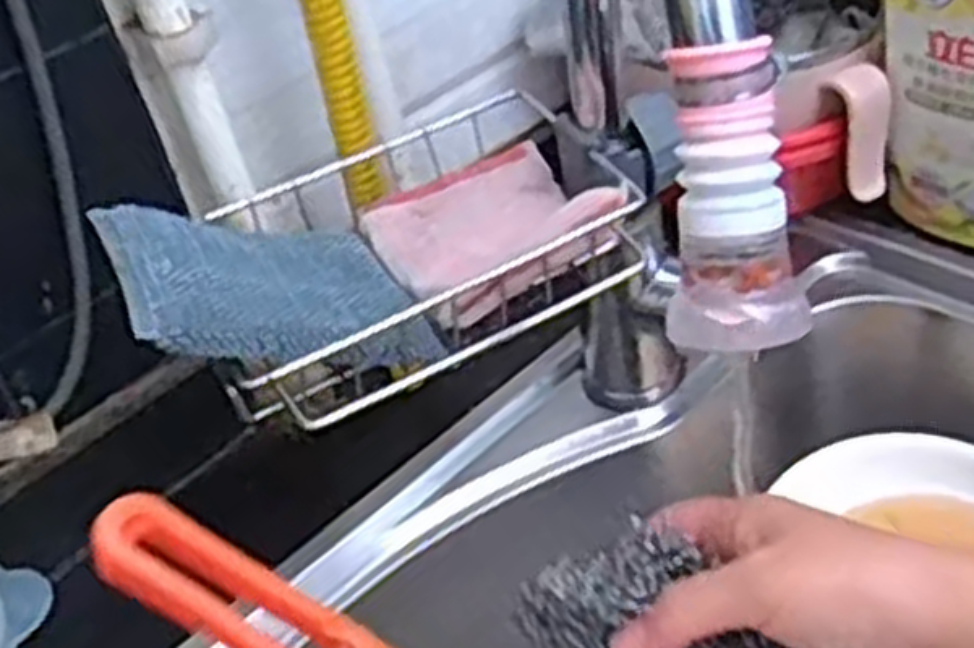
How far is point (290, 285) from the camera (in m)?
0.479
